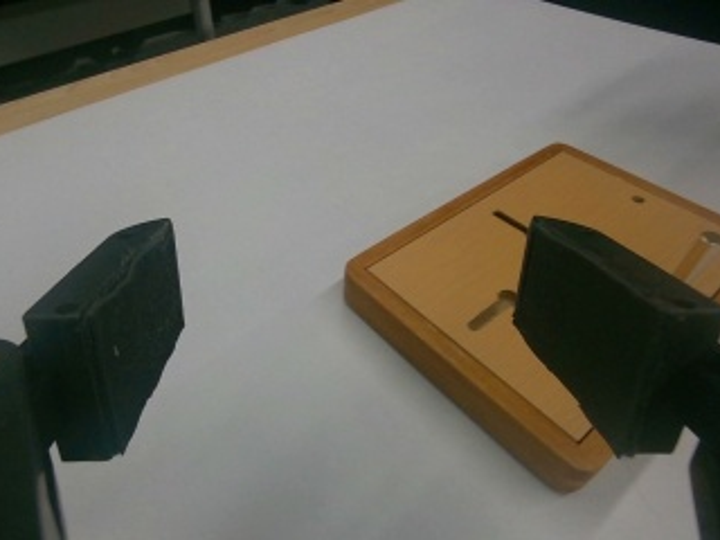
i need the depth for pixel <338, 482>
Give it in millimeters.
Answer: 171 mm.
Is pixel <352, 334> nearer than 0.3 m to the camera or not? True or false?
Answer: True.
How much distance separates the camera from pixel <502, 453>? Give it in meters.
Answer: Maybe 0.183 m.
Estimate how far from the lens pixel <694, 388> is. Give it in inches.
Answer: Close to 3.0 in.
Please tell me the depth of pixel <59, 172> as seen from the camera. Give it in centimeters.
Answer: 29.2 cm or so.
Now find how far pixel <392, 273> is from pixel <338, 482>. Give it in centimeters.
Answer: roughly 8.9 cm
